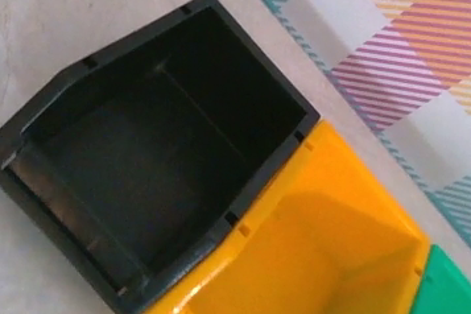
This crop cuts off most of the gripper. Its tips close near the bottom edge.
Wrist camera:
**Question:** Which ways, and how much each, should the gripper shift so its fingertips land on the yellow-orange bin at column 317, row 304? (Unit: millimeters) Answer in a sentence.
**Answer:** You'd move 55 millimeters to the right, 228 millimeters down and 213 millimeters forward.

**Question:** Is the fingertip distance to the black bin at column 158, row 145 shorter than 550 millimeters? Write 1 for yes and 0 for no.
**Answer:** 1

